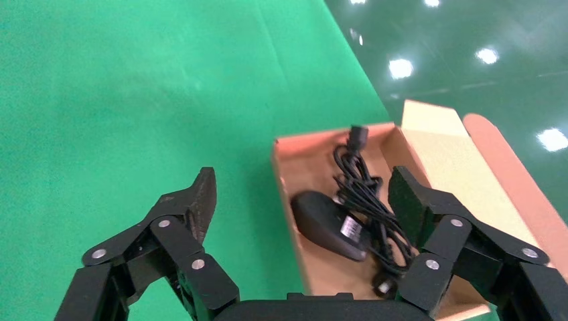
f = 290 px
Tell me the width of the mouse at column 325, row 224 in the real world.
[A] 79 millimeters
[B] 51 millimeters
B
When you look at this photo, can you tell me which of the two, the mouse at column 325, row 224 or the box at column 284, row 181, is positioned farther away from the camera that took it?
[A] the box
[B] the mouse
A
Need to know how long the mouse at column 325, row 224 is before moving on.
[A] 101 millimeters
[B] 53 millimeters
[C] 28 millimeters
A
